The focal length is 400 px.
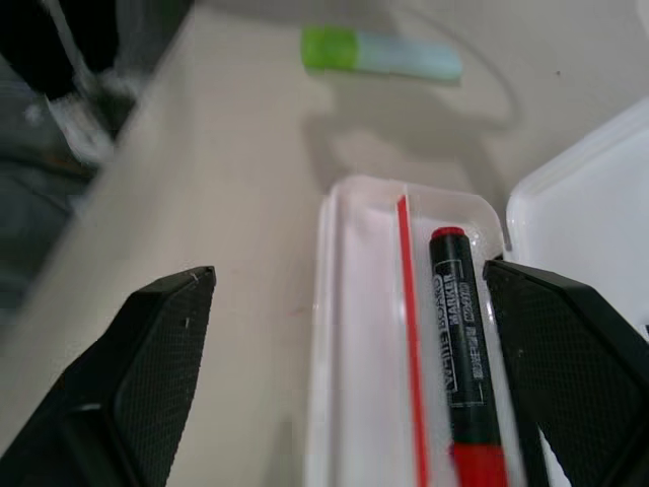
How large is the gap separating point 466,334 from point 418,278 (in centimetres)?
3.6

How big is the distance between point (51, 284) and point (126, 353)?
128mm

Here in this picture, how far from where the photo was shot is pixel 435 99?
26.7cm

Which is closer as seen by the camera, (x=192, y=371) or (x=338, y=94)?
(x=192, y=371)

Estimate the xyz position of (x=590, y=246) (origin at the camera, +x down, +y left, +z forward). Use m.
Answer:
(0.002, -0.109, 0.158)

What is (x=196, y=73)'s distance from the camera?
233mm

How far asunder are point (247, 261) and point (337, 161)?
7.9 centimetres

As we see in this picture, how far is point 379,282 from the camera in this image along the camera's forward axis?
0.623 ft

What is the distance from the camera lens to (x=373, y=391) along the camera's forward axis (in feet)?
0.538

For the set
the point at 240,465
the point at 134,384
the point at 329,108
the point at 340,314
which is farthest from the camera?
the point at 329,108

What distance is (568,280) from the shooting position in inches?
3.10

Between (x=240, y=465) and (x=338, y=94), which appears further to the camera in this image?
(x=338, y=94)

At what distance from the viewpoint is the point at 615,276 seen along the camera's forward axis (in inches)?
5.79

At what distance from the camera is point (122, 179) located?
0.626 ft

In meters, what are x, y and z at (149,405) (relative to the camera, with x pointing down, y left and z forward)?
(0.026, 0.027, 0.064)

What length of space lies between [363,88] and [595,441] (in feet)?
0.765

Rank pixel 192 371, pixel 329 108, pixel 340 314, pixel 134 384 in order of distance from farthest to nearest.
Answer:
pixel 329 108 > pixel 340 314 > pixel 192 371 > pixel 134 384

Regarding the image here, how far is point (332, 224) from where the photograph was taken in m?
0.198

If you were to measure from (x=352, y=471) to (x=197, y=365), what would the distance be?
0.304ft

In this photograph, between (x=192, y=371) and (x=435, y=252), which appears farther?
(x=435, y=252)

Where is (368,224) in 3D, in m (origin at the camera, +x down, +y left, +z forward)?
(-0.009, -0.026, 0.204)

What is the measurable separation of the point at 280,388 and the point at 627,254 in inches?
5.49

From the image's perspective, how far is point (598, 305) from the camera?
0.070 m
